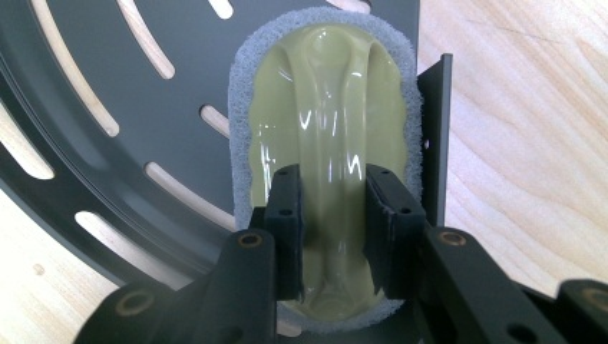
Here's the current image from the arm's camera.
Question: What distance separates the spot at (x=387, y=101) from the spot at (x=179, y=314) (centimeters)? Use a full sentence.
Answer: Between the spot at (x=387, y=101) and the spot at (x=179, y=314), the distance is 9 centimeters.

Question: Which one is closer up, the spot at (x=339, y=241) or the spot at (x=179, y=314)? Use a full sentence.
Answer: Between the spot at (x=339, y=241) and the spot at (x=179, y=314), the one more in the foreground is the spot at (x=179, y=314).

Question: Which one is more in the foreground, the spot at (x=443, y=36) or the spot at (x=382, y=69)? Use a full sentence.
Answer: Comparing how far the spot at (x=443, y=36) and the spot at (x=382, y=69) are from the camera, the nearer is the spot at (x=382, y=69).

